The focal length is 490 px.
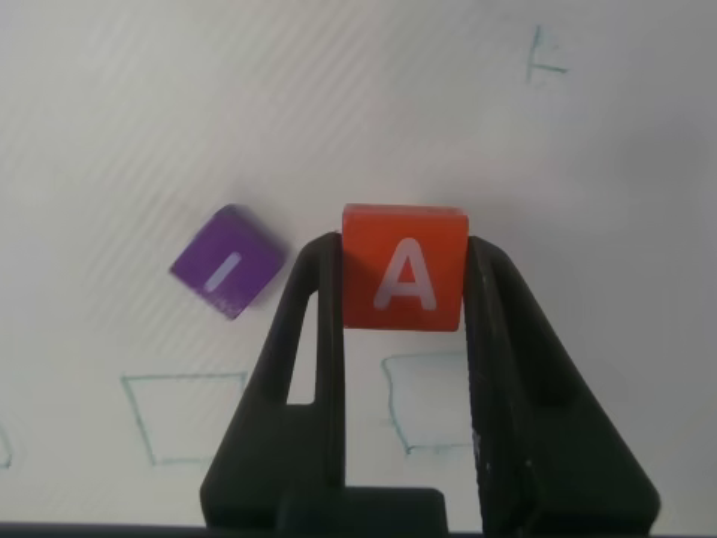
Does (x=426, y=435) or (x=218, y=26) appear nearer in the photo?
(x=218, y=26)

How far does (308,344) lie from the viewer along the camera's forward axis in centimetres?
20.0

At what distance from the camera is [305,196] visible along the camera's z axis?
181 mm

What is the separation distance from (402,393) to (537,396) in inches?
4.96

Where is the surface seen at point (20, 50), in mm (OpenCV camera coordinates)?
(-115, -74, 165)

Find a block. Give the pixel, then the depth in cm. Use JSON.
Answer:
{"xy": [404, 269], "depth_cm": 11.7}

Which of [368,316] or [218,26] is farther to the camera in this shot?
[218,26]

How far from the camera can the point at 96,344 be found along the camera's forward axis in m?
0.200

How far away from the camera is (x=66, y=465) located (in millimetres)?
220

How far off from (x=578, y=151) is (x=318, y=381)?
0.458 feet

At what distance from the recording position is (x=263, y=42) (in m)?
0.164

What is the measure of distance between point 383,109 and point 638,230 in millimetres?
108

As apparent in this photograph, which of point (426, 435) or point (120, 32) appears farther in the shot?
point (426, 435)

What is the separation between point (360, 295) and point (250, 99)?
0.091m

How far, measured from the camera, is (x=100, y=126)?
0.567 ft

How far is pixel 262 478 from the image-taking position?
0.068 m

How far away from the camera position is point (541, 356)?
0.291 ft

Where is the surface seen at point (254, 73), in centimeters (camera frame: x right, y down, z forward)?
(-3.6, -6.7, 16.7)
